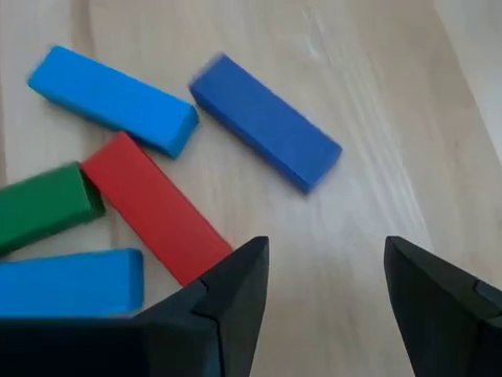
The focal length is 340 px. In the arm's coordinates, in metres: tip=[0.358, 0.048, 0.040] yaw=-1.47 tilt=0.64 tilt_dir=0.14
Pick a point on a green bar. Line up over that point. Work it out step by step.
Green bar: at (21, 214)
Spot straight below the gripper: (320, 259)
Gap right in the image ≈ -0.126 m
Gap up in the image ≈ 0.017 m
Image right, in the arm's axes = (cos(yaw), sin(yaw)) = (cos(-1.47), sin(-1.47)) = (0.101, -0.995)
Image up, in the arm's axes = (-sin(yaw), cos(yaw)) = (0.995, 0.101)
Move = gap right × image right + gap up × image up = -0.126 × (0.101, -0.995) + 0.017 × (0.995, 0.101) = (0.004, 0.127) m
Goal = tip + move = (0.358, 0.048) + (0.004, 0.127) = (0.362, 0.175) m
Distance to move = √(0.004² + 0.127²) = 0.127 m
Lined up to begin with (within 0.02 m)? 0.127 ≥ 0.02, so no
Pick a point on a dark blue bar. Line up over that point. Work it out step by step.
Dark blue bar: at (264, 122)
Spot straight below the gripper: (320, 259)
Gap right in the image ≈ -0.025 m
Gap up in the image ≈ 0.060 m
Image right, in the arm's axes = (cos(yaw), sin(yaw)) = (cos(-1.47), sin(-1.47)) = (0.101, -0.995)
Image up, in the arm's axes = (-sin(yaw), cos(yaw)) = (0.995, 0.101)
Move = gap right × image right + gap up × image up = -0.025 × (0.101, -0.995) + 0.060 × (0.995, 0.101) = (0.057, 0.031) m
Goal = tip + move = (0.358, 0.048) + (0.057, 0.031) = (0.415, 0.079) m
Distance to move = √(0.057² + 0.031²) = 0.065 m
Lined up to begin with (within 0.02 m)? 0.065 ≥ 0.02, so no
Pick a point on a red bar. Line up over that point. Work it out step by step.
Red bar: at (152, 211)
Spot straight below the gripper: (320, 259)
Gap right in the image ≈ -0.071 m
Gap up in the image ≈ 0.019 m
Image right, in the arm's axes = (cos(yaw), sin(yaw)) = (cos(-1.47), sin(-1.47)) = (0.101, -0.995)
Image up, in the arm's axes = (-sin(yaw), cos(yaw)) = (0.995, 0.101)
Move = gap right × image right + gap up × image up = -0.071 × (0.101, -0.995) + 0.019 × (0.995, 0.101) = (0.012, 0.073) m
Goal = tip + move = (0.358, 0.048) + (0.012, 0.073) = (0.370, 0.121) m
Distance to move = √(0.012² + 0.073²) = 0.074 m
Lined up to begin with (within 0.02 m)? 0.074 ≥ 0.02, so no
